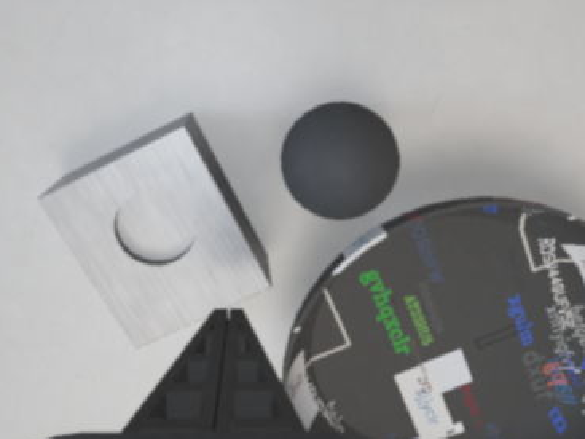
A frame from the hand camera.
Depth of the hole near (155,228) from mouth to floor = 0.5 centimetres
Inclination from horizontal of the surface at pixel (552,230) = 53 degrees
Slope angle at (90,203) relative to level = 0 degrees
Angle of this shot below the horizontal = 69 degrees
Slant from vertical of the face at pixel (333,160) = 69 degrees
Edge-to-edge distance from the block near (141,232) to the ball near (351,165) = 2.1 centimetres
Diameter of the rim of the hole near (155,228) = 2.9 centimetres
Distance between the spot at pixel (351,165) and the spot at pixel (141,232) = 8.0 centimetres
